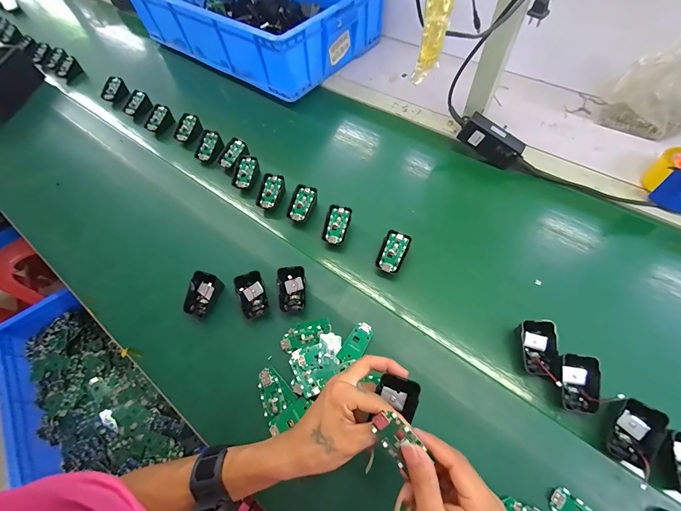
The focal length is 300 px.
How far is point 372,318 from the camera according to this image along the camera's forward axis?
1.481 ft

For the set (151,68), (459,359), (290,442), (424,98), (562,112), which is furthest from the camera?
(151,68)

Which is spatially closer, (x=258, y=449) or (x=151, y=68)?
(x=258, y=449)

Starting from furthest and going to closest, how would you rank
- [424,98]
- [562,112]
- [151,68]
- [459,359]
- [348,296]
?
1. [151,68]
2. [424,98]
3. [562,112]
4. [348,296]
5. [459,359]

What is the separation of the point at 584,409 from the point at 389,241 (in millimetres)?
333

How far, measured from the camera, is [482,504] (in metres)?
0.230

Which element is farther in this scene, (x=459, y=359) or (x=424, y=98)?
(x=424, y=98)

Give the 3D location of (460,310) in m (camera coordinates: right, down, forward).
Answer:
(0.198, 0.091, 0.492)

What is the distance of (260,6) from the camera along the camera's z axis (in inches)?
33.98

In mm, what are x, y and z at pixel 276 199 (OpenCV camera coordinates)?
(-123, -107, 572)

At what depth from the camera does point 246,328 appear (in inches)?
18.36

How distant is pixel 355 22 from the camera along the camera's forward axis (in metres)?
0.737

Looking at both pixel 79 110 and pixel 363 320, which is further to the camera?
pixel 79 110

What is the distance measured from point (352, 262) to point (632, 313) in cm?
44.8

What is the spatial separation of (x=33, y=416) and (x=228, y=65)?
99.4cm

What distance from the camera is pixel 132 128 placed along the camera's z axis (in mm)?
749

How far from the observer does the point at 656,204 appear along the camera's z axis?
1.666 ft

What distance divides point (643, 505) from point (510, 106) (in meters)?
0.697

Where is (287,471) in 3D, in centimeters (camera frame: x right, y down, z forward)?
(-5.1, 20.6, 28.4)

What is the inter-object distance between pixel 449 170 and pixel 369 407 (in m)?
0.531

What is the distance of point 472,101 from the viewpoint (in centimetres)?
56.1

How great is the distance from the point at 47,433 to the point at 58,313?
310 mm

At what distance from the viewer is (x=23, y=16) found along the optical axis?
1.325 m
